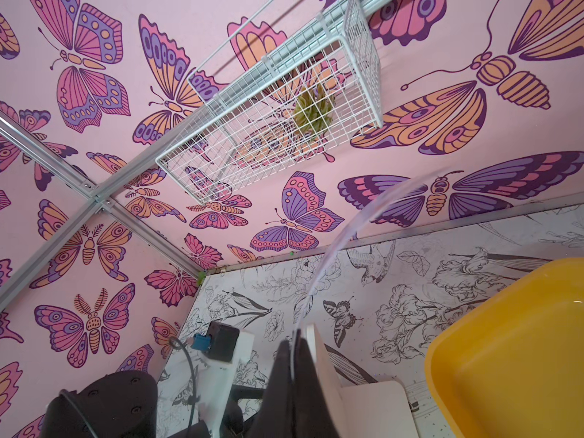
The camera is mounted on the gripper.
Prompt: What's the depth of the point at (465, 329) in this frame?
[1] 319 mm [2] 594 mm [3] 171 mm
Response: 1

Prompt: What's the depth of the point at (71, 274) in this frame?
[1] 638 mm [2] 1360 mm
Response: 1

Prompt: What's the depth of the point at (0, 199) in this frame?
[1] 207 mm [2] 341 mm [3] 922 mm [4] 561 mm
Response: 4

Prompt: What's the depth of the point at (72, 30) in this frame?
[1] 408 mm [2] 649 mm
Response: 1

Prompt: What's the depth of the point at (507, 216) in this frame?
[1] 441 mm [2] 843 mm [3] 230 mm [4] 1612 mm
Response: 1

Prompt: What's the depth of the point at (538, 39) in this frame?
[1] 629 mm [2] 203 mm [3] 431 mm [4] 296 mm
Response: 4

Prompt: If I'm looking through this camera, how far away is the point at (330, 399)?
[1] 42 mm [2] 81 mm [3] 158 mm [4] 308 mm
Response: 4

Prompt: What's the 3D distance the point at (330, 399) to the point at (507, 216)?
[1] 116 mm [2] 221 mm [3] 419 mm
Response: 3

